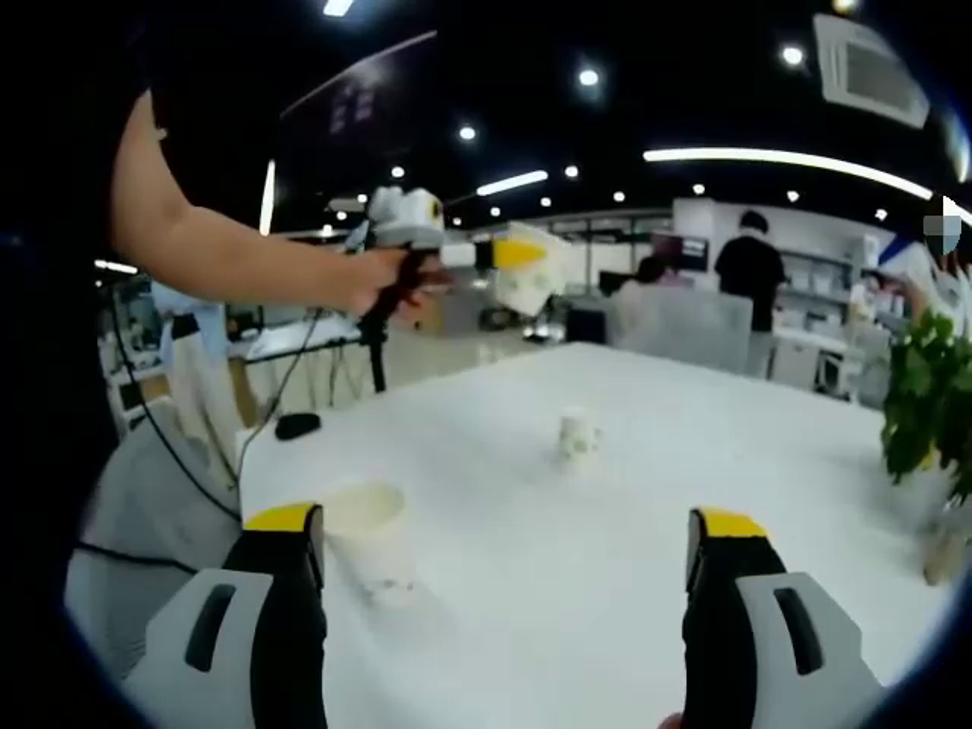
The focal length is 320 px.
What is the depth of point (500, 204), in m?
5.701
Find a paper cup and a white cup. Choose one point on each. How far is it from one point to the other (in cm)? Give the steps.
Paper cup: pixel (386, 580), depth ≈ 19.6 cm
White cup: pixel (579, 441), depth ≈ 40.3 cm
Gap across the image ≈ 20.1 cm
Depth gap = 40.3 − 19.6 = 20.7 cm
Total distance = √(gap across the image² + depth gap²) = √(20.1² + 20.7²) = 28.9 cm
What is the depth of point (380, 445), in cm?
49.1
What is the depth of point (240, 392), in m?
1.377
